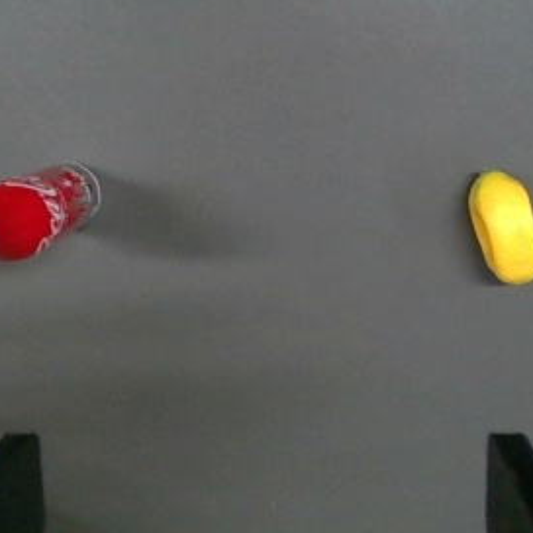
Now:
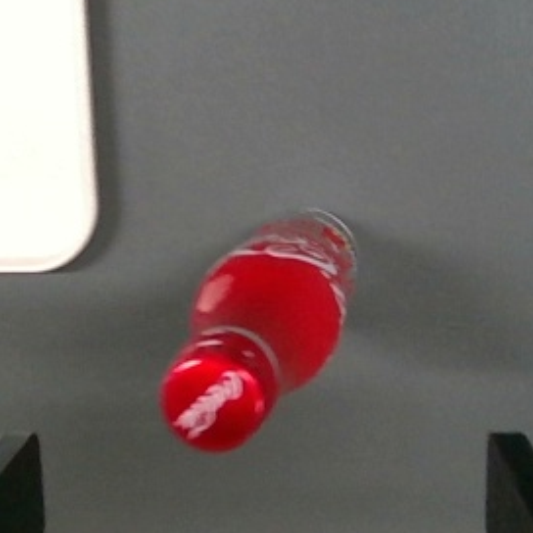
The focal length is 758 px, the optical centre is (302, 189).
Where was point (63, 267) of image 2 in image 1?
out of view
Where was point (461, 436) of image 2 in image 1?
[173, 298]
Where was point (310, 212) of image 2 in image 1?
[68, 164]
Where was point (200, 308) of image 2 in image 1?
out of view
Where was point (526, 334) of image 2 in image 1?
[207, 232]
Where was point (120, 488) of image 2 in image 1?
out of view
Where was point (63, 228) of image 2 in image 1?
out of view
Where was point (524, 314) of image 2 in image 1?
[205, 220]
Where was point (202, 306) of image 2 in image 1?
out of view
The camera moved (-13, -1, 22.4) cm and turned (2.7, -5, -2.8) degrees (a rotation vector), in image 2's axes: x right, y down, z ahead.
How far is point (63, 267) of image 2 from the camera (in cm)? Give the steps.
In image 1: out of view, so can't triangulate
Depth ≈ 37.5 cm
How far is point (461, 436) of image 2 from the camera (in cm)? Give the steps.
In image 1: (173, 298)
Lens distortion: small
With the camera's turn undone = (173, 298) rotated by (-2.7, 5, 2.8) degrees = (233, 328)
Disparity in x = 233 − 461 = -228 px
Pixels from centre = 233 − 302 = -69 px
Depth = (focal length × move right − pixels from centre × move ahead) / disparity = (758 × (-13) − (-69) × 22.4) / (-228) = (-9854 − (-1545.6)) / (-228) = -8308.4 / (-228) = 36.4 cm
